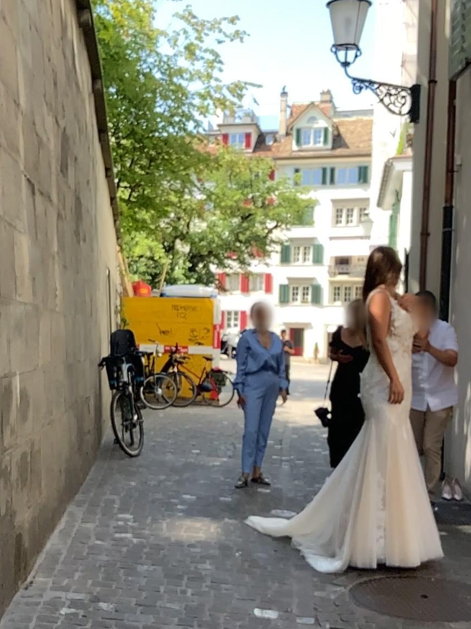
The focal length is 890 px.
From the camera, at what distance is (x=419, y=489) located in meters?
4.96

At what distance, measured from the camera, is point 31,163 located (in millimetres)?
4718

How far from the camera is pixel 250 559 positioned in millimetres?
4906

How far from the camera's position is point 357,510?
4891 mm

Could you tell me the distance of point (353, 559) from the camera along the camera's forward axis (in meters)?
4.85

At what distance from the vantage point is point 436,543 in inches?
193

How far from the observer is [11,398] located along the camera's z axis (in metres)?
3.98
